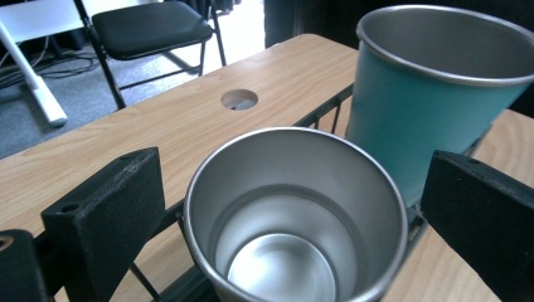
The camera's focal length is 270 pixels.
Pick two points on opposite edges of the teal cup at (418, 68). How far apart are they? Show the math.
Real size ≈ 8.5 cm
Edges: (365, 15), (483, 133)
Size in pixels = sqrt((483 - 365)^2 + (133 - 15)^2) = 167 px
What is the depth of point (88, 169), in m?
0.28
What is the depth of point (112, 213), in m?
0.07
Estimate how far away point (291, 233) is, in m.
0.15
